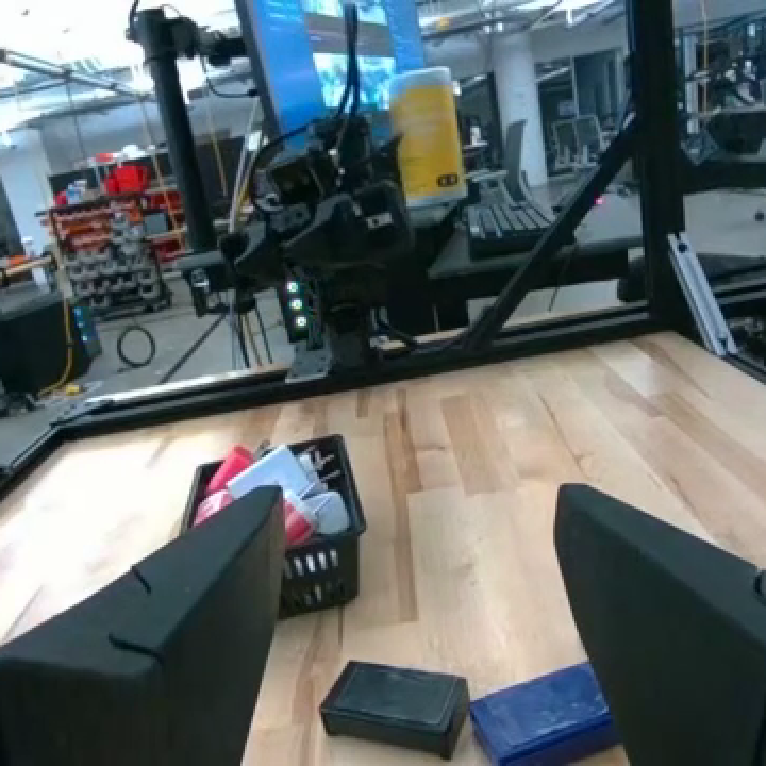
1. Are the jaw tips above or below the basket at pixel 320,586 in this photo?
The jaw tips appear above the basket at pixel 320,586 in the photo.
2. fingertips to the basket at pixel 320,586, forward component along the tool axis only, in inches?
The forward distance from the fingertips along the gripper's axis to the basket at pixel 320,586 is 9.3 inches.
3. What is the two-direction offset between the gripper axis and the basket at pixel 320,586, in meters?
The in-plane displacement from the gripper axis to the basket at pixel 320,586 amounts to 0.035 meters to the left and 0.185 meters down.
